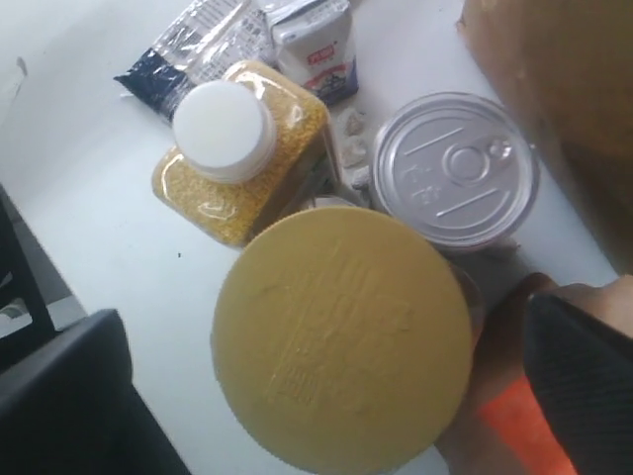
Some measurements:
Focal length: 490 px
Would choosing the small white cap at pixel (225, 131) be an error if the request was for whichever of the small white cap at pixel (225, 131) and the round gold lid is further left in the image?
No
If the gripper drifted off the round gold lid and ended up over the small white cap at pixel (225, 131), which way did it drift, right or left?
Left
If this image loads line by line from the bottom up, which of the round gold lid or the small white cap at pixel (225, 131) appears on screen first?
The round gold lid
